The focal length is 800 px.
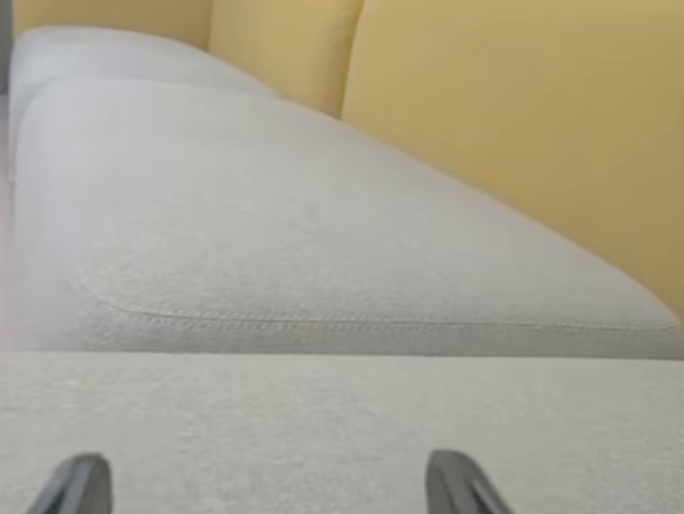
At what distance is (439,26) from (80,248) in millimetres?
865

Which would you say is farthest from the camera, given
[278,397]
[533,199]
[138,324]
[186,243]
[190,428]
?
[533,199]

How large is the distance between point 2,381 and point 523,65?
3.010ft

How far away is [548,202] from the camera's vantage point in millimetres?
1008

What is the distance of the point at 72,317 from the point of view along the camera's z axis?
0.547m

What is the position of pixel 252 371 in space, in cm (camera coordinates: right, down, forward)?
(-4.1, 5.3, 36.7)

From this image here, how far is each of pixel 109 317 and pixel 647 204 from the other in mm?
578

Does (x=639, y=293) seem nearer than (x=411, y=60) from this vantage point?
Yes

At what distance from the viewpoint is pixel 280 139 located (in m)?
1.049

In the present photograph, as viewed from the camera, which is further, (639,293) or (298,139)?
(298,139)

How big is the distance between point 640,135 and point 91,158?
0.572 m

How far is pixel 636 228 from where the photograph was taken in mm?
866

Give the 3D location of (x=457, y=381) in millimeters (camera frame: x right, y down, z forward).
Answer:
(57, 61, 391)

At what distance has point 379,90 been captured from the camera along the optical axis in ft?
4.965

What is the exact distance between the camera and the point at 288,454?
283mm

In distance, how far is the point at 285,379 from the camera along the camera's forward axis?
362 millimetres

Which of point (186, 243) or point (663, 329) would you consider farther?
point (663, 329)

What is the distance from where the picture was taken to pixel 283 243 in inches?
24.97

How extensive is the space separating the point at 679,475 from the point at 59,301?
433 mm

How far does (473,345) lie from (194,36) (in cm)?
230.7

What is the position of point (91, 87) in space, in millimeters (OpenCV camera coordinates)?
(-410, -275, 1342)

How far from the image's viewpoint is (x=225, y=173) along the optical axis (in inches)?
31.58

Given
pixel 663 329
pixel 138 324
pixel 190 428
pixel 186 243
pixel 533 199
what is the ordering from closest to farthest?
pixel 190 428 < pixel 138 324 < pixel 186 243 < pixel 663 329 < pixel 533 199
